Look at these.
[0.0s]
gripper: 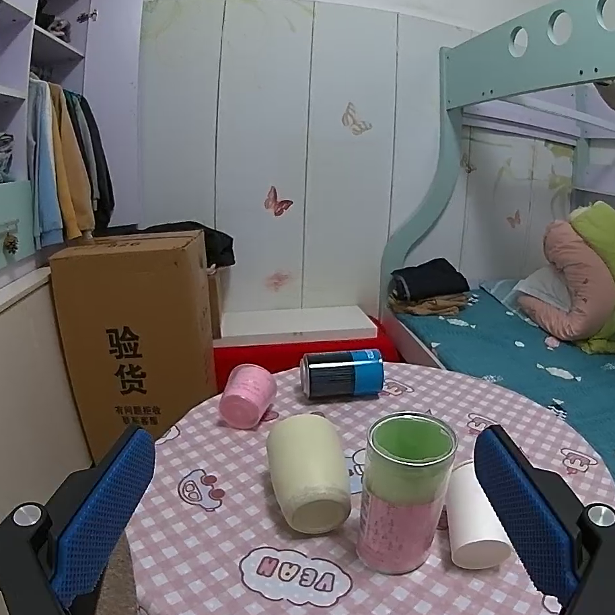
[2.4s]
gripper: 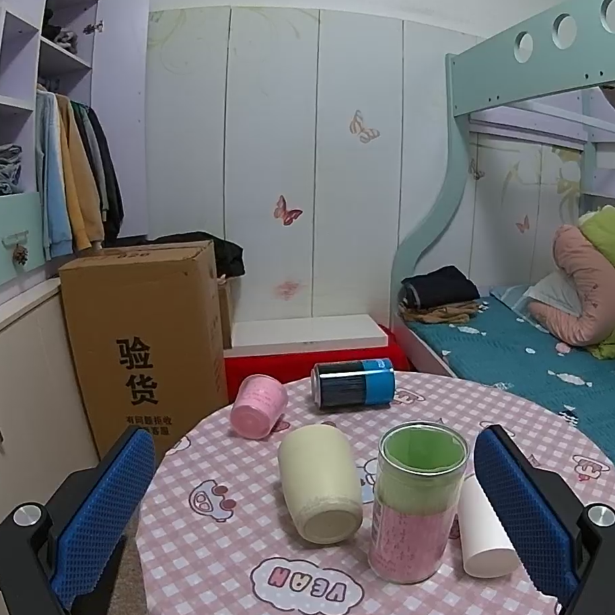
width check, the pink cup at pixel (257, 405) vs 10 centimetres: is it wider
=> No
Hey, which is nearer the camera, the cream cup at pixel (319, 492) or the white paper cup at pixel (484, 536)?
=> white paper cup
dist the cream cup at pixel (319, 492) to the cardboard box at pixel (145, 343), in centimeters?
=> 93.5
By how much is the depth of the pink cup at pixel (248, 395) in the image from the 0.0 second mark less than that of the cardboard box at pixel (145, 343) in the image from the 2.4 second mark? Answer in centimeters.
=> 61.9
